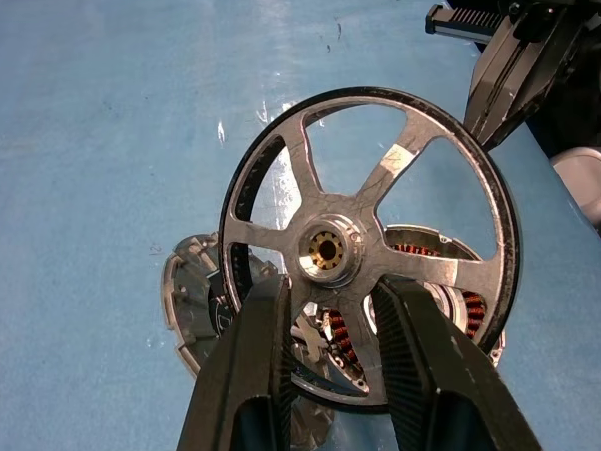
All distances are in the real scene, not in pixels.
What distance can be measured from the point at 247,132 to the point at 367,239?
0.729 ft

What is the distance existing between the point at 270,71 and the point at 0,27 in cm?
29.0

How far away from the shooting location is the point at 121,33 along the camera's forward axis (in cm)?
37.3

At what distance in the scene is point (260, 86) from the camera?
1.060 feet

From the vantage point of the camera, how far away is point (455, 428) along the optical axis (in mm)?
63

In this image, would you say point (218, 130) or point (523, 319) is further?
point (218, 130)

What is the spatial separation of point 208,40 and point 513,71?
11.11 inches

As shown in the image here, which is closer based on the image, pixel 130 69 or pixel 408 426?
pixel 408 426

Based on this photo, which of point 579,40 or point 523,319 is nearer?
point 579,40

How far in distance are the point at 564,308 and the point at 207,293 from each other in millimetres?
197

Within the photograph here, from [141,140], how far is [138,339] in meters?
0.154

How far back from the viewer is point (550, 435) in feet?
0.622

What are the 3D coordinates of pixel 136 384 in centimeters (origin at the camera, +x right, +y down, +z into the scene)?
(-9.0, 8.7, 21.2)

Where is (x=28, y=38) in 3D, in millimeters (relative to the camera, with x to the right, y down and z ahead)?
(-265, -183, 378)

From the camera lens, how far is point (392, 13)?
36.4cm

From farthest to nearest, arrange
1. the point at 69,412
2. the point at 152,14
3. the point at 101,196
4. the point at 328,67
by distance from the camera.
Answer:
the point at 152,14, the point at 328,67, the point at 101,196, the point at 69,412

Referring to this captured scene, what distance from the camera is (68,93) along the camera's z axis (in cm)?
33.3

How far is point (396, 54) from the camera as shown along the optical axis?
1.101 feet

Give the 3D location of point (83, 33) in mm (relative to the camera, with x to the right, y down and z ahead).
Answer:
(-210, -187, 377)

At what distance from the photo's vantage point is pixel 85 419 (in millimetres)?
204

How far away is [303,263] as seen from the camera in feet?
0.328

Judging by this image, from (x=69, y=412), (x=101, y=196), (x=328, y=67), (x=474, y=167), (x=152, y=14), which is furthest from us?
(x=152, y=14)

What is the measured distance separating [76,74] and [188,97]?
0.376 ft
